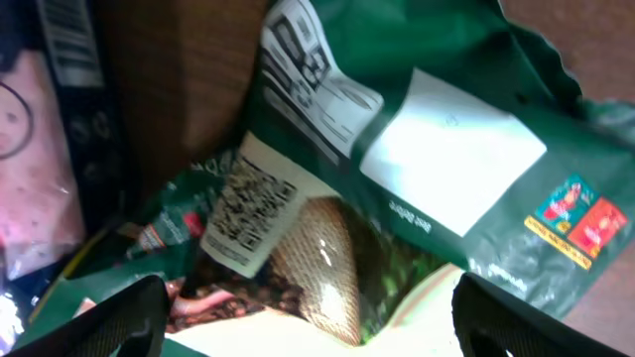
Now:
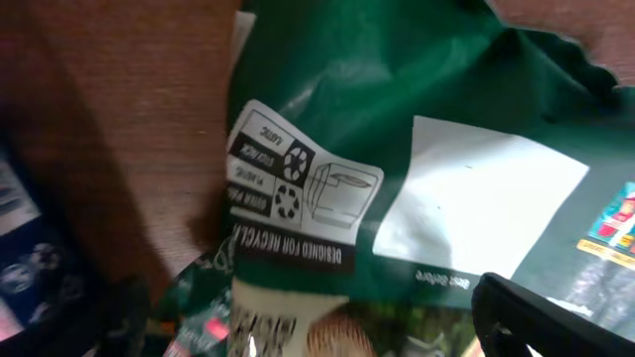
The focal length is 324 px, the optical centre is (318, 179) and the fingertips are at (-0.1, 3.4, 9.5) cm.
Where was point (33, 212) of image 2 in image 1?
[100, 81]
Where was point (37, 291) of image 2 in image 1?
[90, 151]
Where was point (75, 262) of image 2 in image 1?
[120, 143]
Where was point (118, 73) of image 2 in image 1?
out of view
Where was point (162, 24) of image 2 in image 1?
out of view
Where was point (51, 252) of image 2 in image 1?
[105, 124]
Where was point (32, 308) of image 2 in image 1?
[85, 163]
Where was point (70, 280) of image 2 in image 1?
[115, 156]
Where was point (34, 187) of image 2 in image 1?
[105, 61]
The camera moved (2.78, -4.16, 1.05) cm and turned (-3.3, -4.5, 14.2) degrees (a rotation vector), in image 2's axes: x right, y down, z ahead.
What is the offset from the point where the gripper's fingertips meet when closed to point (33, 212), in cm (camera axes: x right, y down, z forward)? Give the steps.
Match in image 1: (100, 81)
Lens distortion: small
Corrected for the turn = (100, 81) rotated by (3.3, 4.5, -14.2) degrees = (114, 118)
Shift in y = 118 - 212 = -94 px
Pixels from centre = 118 - 179 = -61 px
Depth = (focal length · move down - pixels from centre · move ahead) / shift = (324 · (-4.16) - (-61) · 1.05) / (-94) = (-1347.84 - (-64.05)) / (-94) = -1283.79 / (-94) = 13.7 cm
Right of the camera ≈ -12.3 cm
Down from the camera ≈ 1.4 cm
Offset = (right, down, depth) - fingertips = (-12.3, 1.4, 13.7) - (-0.1, 3.4, 9.5) = (-12.2, -2.0, 4.2) cm
Between the fingers? no
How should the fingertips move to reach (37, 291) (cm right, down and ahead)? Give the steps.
Match in image 1: (90, 151)
Lens distortion: small
Corrected for the turn = (90, 151) rotated by (3.3, 4.5, -14.2) degrees = (123, 185)
Shift in y = 185 - 291 = -106 px
Pixels from centre = 185 - 179 = 6 px
Depth = (focal length · move down - pixels from centre · move ahead) / shift = (324 · (-4.16) - 6 · 1.05) / (-106) = (-1347.84 - 6.3) / (-106) = -1354.14 / (-106) = 12.8 cm
Right of the camera ≈ -11.3 cm
Down from the camera ≈ 4.5 cm
Offset = (right, down, depth) - fingertips = (-11.3, 4.5, 12.8) - (-0.1, 3.4, 9.5) = (-11.2, 1.1, 3.3) cm
Between the fingers? no
